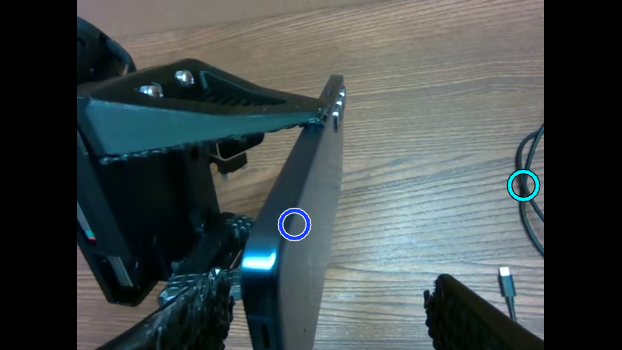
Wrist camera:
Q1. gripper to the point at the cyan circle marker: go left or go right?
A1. right

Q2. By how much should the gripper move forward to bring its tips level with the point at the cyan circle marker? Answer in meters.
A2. 0.230m

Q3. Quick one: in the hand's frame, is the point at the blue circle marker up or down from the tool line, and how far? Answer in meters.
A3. up: 0.030m

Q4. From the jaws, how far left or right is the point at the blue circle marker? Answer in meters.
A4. left: 0.009m

